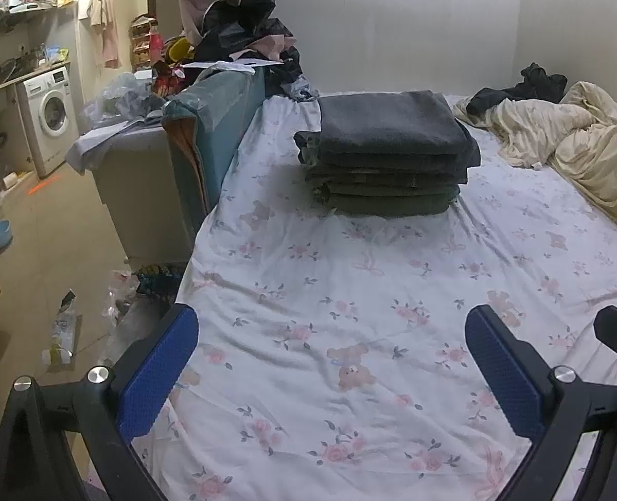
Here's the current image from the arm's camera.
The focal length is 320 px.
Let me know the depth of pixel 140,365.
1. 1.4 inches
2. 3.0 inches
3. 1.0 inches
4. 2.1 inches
2. 3.0 inches
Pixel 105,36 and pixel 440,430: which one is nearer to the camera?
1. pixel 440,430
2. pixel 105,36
1. pixel 440,430
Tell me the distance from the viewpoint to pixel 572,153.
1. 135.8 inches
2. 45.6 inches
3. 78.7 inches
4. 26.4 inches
4. 26.4 inches
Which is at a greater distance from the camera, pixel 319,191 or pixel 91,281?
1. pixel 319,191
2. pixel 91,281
2. pixel 91,281
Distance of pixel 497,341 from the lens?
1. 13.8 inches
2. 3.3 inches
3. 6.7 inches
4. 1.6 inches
2. 3.3 inches
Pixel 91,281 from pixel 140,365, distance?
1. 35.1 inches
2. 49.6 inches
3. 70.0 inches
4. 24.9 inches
2. 49.6 inches
